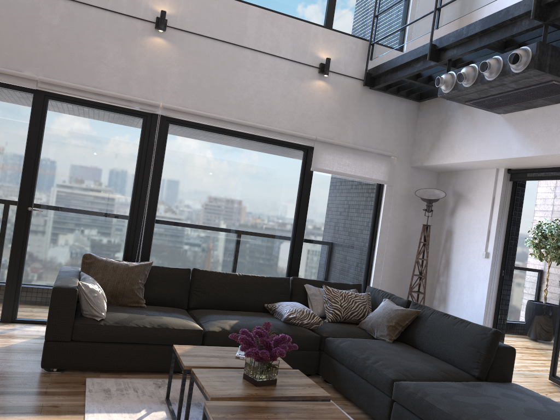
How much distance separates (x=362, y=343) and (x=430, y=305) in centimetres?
217

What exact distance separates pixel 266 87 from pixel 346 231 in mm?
1798

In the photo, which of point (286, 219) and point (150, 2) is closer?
point (150, 2)

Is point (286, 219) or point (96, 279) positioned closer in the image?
point (96, 279)

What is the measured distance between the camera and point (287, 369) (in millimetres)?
2852

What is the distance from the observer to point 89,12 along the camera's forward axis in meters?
4.30

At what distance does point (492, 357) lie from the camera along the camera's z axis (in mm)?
3281

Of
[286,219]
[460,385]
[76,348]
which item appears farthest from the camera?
[286,219]

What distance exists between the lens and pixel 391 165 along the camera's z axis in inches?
216

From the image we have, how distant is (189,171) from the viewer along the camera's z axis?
4.77 meters

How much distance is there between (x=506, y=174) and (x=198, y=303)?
3243 mm

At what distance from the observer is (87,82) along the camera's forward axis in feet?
14.2

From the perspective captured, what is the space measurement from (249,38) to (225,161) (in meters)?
1.25

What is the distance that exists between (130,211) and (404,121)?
3.18 meters

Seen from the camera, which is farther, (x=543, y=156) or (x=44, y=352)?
(x=543, y=156)

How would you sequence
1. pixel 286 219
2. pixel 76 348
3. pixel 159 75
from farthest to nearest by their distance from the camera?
pixel 286 219, pixel 159 75, pixel 76 348

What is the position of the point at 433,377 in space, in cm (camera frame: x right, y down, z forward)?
(101, 104, 317)

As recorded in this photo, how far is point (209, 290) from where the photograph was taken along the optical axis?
4.26 m

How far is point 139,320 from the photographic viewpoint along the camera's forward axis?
137 inches

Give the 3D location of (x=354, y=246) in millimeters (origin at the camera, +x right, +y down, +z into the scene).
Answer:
(843, 326, 5477)

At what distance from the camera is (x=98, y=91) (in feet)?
14.2

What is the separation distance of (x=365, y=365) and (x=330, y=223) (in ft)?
7.33

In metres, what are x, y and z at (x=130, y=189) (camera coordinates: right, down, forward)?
(-1.41, -0.26, 4.58)
